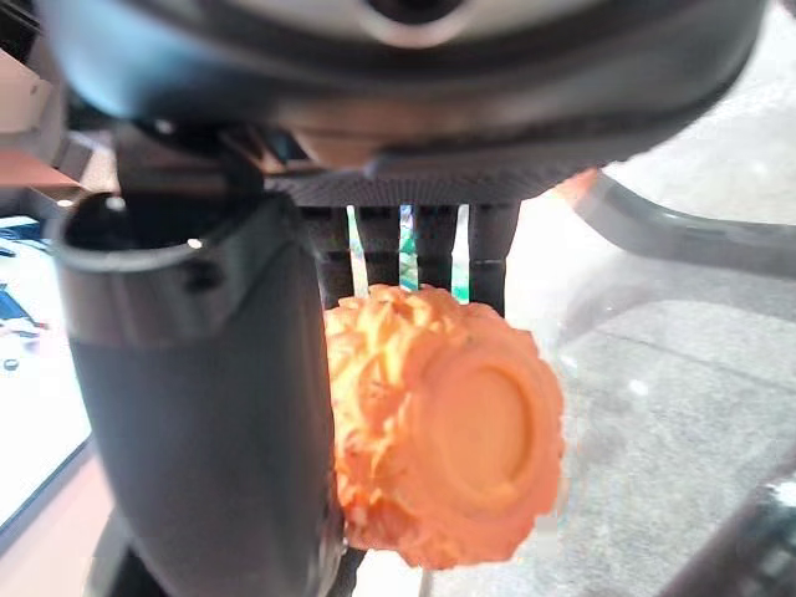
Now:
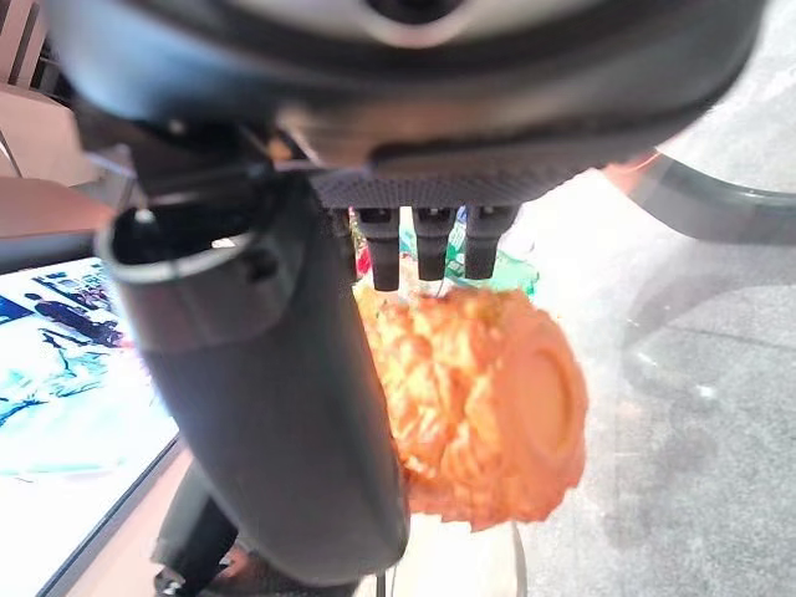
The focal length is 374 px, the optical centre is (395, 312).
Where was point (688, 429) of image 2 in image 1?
[604, 426]
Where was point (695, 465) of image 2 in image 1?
[607, 459]
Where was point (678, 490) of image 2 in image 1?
[591, 482]
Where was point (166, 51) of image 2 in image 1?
on the gripper
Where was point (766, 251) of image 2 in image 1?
[684, 269]
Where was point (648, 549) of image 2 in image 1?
[562, 534]
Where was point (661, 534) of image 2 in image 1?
[574, 521]
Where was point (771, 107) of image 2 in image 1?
[703, 135]
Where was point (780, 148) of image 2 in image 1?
[706, 174]
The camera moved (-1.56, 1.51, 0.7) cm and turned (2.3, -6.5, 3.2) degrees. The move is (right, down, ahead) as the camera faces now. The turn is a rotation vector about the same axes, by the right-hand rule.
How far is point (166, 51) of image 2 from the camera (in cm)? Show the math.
In image 1: it moves with the camera, so can't triangulate
Depth by eye ≈ 4.3 cm
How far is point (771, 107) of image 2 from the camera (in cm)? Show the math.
In image 1: (703, 135)
Lens distortion: too large to triangulate
Depth by eye ≈ 57.8 cm
